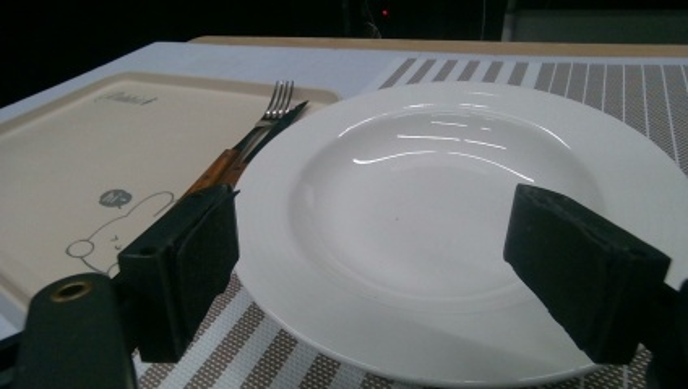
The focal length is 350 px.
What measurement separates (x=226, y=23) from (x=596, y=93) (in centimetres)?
122.4

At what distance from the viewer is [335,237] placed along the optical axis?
0.188m

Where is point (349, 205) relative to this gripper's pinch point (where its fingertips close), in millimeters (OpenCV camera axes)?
(-5, 0, 96)

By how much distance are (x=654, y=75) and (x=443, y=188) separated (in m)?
0.222

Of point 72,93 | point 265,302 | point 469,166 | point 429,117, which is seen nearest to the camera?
point 265,302

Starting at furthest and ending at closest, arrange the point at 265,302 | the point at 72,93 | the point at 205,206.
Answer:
1. the point at 72,93
2. the point at 265,302
3. the point at 205,206

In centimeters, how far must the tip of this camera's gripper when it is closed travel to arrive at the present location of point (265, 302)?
5.7

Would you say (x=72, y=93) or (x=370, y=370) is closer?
(x=370, y=370)

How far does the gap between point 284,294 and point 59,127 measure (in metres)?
0.412

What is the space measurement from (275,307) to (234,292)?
60mm

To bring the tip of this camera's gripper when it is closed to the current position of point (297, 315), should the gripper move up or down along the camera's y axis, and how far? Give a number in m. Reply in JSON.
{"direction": "down", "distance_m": 0.038}

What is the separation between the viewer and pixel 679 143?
21.9 centimetres

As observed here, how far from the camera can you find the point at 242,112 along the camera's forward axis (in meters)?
0.345

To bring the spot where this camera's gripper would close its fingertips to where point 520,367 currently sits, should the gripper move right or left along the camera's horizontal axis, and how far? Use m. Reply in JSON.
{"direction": "right", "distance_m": 0.044}

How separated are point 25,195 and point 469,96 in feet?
1.189

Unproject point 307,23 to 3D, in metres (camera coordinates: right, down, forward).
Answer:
(-0.156, -0.743, 1.527)

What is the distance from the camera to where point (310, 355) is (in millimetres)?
151

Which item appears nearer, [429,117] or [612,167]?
[612,167]

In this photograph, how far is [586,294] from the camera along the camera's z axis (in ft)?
0.235

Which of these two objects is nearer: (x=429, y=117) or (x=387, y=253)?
(x=387, y=253)

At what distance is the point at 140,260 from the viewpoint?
6.2cm

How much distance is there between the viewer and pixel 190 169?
281 millimetres

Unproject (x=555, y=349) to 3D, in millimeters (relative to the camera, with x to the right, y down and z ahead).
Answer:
(66, 48, 109)

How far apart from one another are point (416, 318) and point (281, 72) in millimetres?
369

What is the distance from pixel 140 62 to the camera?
0.563 m

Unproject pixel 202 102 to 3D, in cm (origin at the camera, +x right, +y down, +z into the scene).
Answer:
(-15.3, -9.9, 38.0)

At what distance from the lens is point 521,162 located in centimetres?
20.5
